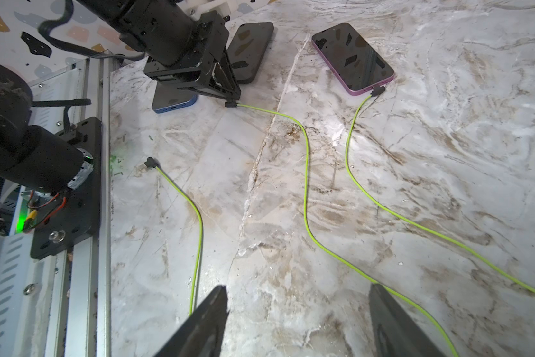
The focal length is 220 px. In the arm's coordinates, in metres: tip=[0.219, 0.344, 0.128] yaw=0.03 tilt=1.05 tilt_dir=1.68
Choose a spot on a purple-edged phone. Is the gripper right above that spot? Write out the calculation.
Purple-edged phone: pixel (353, 57)
Spot straight below the gripper: (316, 310)
Error right in the image ~ 0.069 m
Error up in the image ~ 0.306 m
Image right, in the arm's axes = (cos(yaw), sin(yaw)) = (cos(0.03), sin(0.03)) = (1.000, 0.030)
Image up, in the arm's axes = (-sin(yaw), cos(yaw)) = (-0.030, 1.000)
Move = error right * image right + error up * image up = 0.069 * (1.000, 0.030) + 0.306 * (-0.030, 1.000) = (0.060, 0.308) m
Target = tip + move = (0.219, 0.344) + (0.060, 0.308) = (0.279, 0.652) m
Length of the move = sqrt(0.060**2 + 0.308**2) = 0.314 m
Lined up (within 0.02 m)? 0.314 >= 0.02, so no
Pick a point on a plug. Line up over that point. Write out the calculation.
Plug: pixel (379, 91)
Spot straight below the gripper: (316, 310)
Error right in the image ~ 0.095 m
Error up in the image ~ 0.237 m
Image right, in the arm's axes = (cos(yaw), sin(yaw)) = (cos(0.03), sin(0.03)) = (1.000, 0.030)
Image up, in the arm's axes = (-sin(yaw), cos(yaw)) = (-0.030, 1.000)
Move = error right * image right + error up * image up = 0.095 * (1.000, 0.030) + 0.237 * (-0.030, 1.000) = (0.088, 0.240) m
Target = tip + move = (0.219, 0.344) + (0.088, 0.240) = (0.307, 0.584) m
Length of the move = sqrt(0.088**2 + 0.240**2) = 0.256 m
Lined up to begin with (within 0.02 m)? 0.256 >= 0.02, so no
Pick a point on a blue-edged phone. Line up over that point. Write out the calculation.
Blue-edged phone: pixel (175, 100)
Spot straight below the gripper: (316, 310)
Error right in the image ~ -0.210 m
Error up in the image ~ 0.262 m
Image right, in the arm's axes = (cos(yaw), sin(yaw)) = (cos(0.03), sin(0.03)) = (1.000, 0.030)
Image up, in the arm's axes = (-sin(yaw), cos(yaw)) = (-0.030, 1.000)
Move = error right * image right + error up * image up = -0.210 * (1.000, 0.030) + 0.262 * (-0.030, 1.000) = (-0.218, 0.256) m
Target = tip + move = (0.219, 0.344) + (-0.218, 0.256) = (0.001, 0.600) m
Length of the move = sqrt((-0.218)**2 + 0.256**2) = 0.336 m
Lined up to begin with (within 0.02 m)? 0.336 >= 0.02, so no
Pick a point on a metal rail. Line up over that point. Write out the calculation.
Metal rail: pixel (105, 200)
Spot straight below the gripper: (316, 310)
Error right in the image ~ -0.264 m
Error up in the image ~ 0.112 m
Image right, in the arm's axes = (cos(yaw), sin(yaw)) = (cos(0.03), sin(0.03)) = (1.000, 0.030)
Image up, in the arm's axes = (-sin(yaw), cos(yaw)) = (-0.030, 1.000)
Move = error right * image right + error up * image up = -0.264 * (1.000, 0.030) + 0.112 * (-0.030, 1.000) = (-0.267, 0.104) m
Target = tip + move = (0.219, 0.344) + (-0.267, 0.104) = (-0.048, 0.448) m
Length of the move = sqrt((-0.267)**2 + 0.104**2) = 0.287 m
Lined up to begin with (within 0.02 m)? 0.287 >= 0.02, so no
